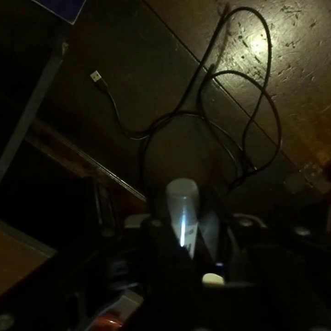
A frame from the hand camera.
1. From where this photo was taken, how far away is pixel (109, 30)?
That's 45 cm.
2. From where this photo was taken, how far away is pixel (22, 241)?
That's 28 cm.
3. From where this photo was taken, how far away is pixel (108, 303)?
That's 12 cm.
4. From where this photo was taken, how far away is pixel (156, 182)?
That's 60 cm.
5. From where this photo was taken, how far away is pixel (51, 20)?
That's 43 cm.
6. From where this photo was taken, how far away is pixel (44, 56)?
That's 44 cm.
